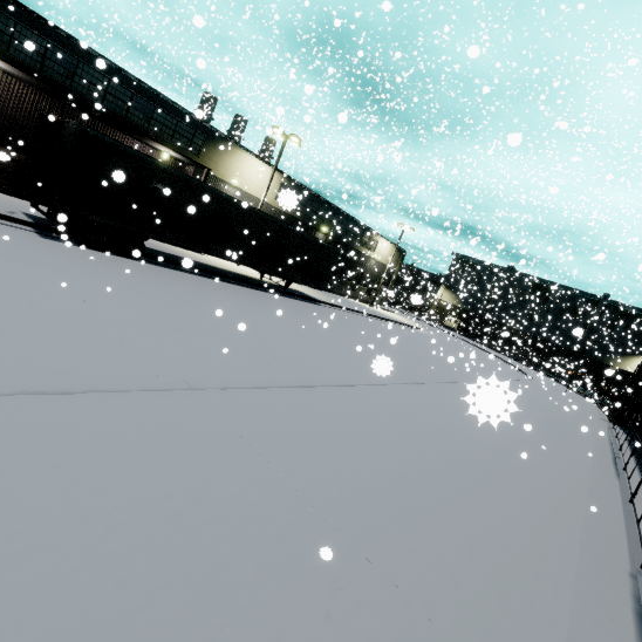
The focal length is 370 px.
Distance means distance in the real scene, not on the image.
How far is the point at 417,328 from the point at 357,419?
3364 centimetres

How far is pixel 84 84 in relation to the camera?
63.7 ft

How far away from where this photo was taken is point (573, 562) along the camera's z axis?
4.99 m

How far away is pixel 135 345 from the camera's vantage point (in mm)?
7167

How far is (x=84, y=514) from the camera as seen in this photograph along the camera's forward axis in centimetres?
302

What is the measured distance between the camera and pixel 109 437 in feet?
13.0

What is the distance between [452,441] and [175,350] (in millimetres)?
6038

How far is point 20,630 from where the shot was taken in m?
2.18

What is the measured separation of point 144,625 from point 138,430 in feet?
7.11

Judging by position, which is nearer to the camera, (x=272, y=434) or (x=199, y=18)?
(x=272, y=434)

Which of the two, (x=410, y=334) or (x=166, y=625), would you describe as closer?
(x=166, y=625)

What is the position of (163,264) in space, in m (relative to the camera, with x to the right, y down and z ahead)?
(-6.73, -2.48, 16.47)

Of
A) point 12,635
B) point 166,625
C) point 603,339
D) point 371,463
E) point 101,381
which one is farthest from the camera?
point 603,339

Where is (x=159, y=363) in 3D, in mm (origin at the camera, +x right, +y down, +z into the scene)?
(-2814, 738, 6802)

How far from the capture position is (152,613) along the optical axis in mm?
2499

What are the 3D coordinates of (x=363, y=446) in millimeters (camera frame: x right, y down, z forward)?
(695, 1993, 6003)

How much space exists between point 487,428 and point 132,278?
11.5 meters

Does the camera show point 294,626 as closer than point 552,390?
Yes

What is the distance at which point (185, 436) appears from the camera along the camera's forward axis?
4.46 meters

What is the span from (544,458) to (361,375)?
524 centimetres

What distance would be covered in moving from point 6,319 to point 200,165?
759 inches

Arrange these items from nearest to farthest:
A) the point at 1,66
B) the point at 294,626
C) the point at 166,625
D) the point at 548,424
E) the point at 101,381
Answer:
the point at 166,625, the point at 294,626, the point at 101,381, the point at 548,424, the point at 1,66

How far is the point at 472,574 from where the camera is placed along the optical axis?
3.99 meters
